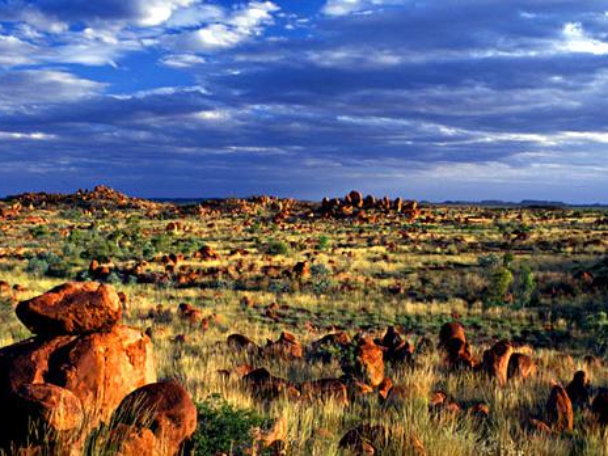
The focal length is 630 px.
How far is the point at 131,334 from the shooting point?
6.59 meters

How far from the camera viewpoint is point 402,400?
308 inches

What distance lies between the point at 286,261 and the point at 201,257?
4.38m

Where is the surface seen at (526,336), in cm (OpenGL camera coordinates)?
(577, -281, -1640)

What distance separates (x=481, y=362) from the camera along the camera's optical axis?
10.8m

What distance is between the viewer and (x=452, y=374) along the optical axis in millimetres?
10012

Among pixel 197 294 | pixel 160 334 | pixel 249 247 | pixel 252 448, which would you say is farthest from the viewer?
pixel 249 247

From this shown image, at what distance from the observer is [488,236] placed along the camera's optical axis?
157ft

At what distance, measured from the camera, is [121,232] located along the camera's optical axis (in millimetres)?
50227

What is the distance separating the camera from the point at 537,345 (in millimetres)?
15437

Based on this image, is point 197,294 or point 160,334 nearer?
point 160,334

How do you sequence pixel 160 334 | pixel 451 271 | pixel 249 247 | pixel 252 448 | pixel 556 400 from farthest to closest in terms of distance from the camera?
pixel 249 247 → pixel 451 271 → pixel 160 334 → pixel 556 400 → pixel 252 448

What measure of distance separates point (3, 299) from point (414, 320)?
11796 millimetres

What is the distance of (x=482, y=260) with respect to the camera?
30270 mm

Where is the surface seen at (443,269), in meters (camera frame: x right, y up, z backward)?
(6.29, -1.86, -28.42)

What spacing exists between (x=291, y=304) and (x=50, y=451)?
52.7ft

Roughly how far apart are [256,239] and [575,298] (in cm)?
2736

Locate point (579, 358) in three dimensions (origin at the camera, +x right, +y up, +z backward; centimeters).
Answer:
(594, -281, -1361)

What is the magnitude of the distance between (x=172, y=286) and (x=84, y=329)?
17913 mm

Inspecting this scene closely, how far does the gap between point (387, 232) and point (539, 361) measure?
42.3 meters

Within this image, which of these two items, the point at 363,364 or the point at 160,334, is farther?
the point at 160,334

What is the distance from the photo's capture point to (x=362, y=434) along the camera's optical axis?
557cm

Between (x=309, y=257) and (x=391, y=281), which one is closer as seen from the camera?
(x=391, y=281)
